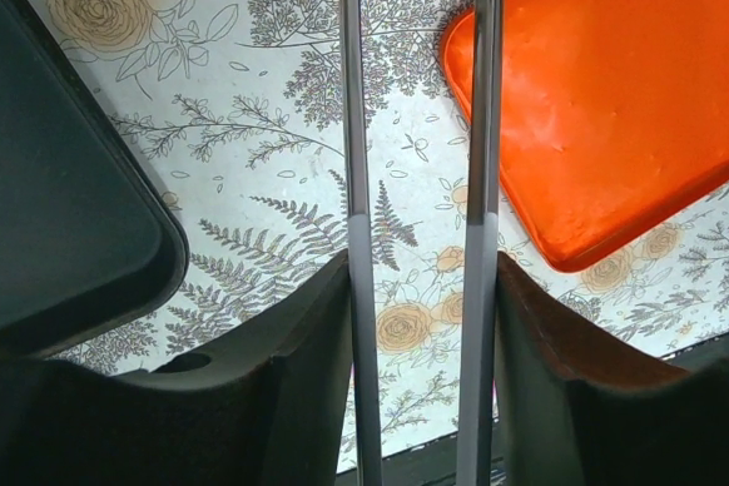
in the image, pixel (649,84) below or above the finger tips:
above
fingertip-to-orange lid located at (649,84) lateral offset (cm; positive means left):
-12.8
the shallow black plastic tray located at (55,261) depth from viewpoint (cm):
26.8
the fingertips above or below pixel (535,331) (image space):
above
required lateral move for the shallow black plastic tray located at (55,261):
left
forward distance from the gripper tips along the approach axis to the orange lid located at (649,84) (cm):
16.7
